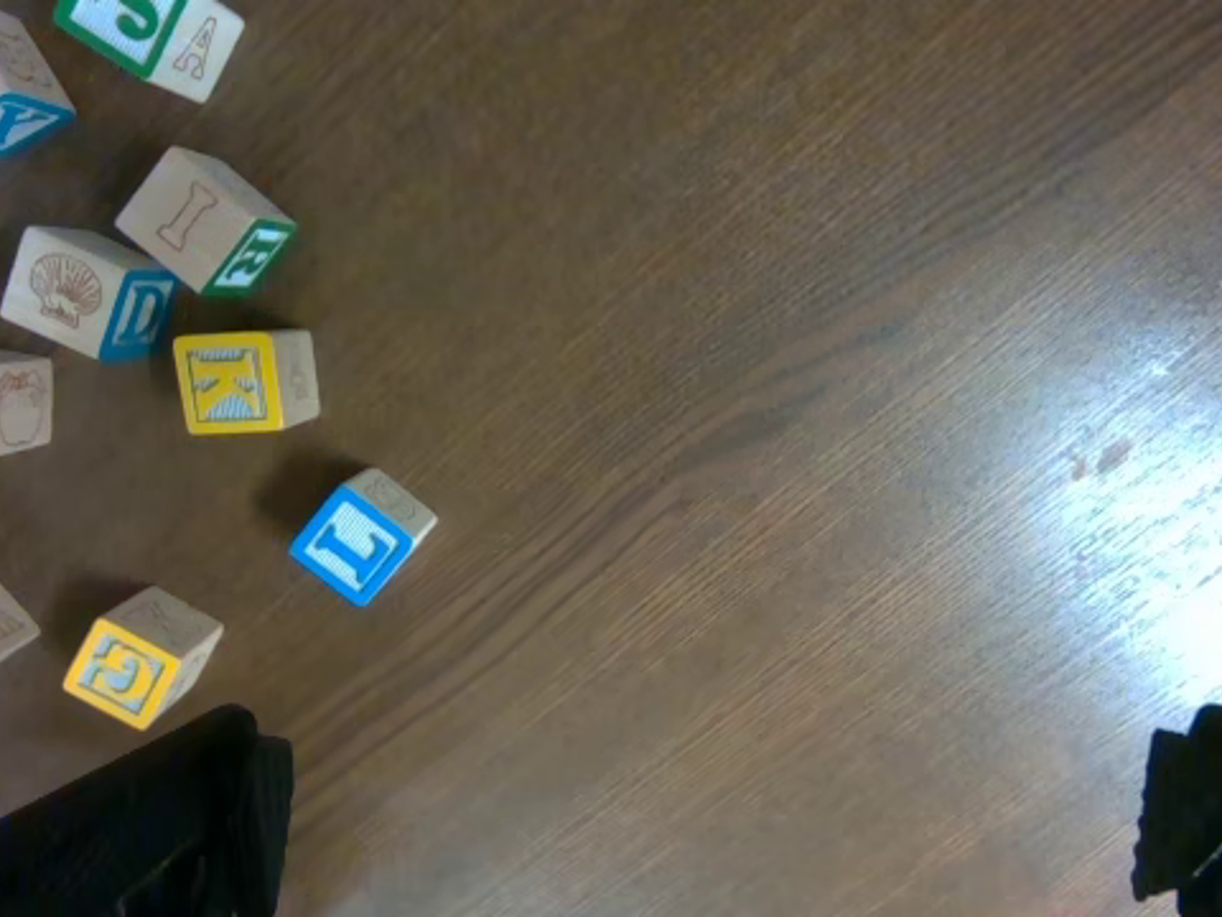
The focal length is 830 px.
the cube near 370,523 span across: 4.0 cm
width of the yellow block near 123,673: 3.1 cm
Euclidean the cube near 370,523–the yellow block near 123,673: 10.0 cm
the cube near 370,523 distance from lens: 26.5 cm
